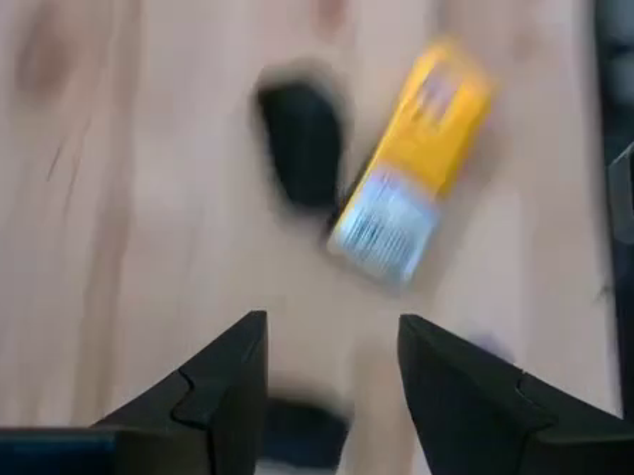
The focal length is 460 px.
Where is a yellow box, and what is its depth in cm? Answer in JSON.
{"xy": [389, 219], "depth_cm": 16.9}
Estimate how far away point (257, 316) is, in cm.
10.3
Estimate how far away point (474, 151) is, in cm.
20.8
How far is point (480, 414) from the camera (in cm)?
6.9
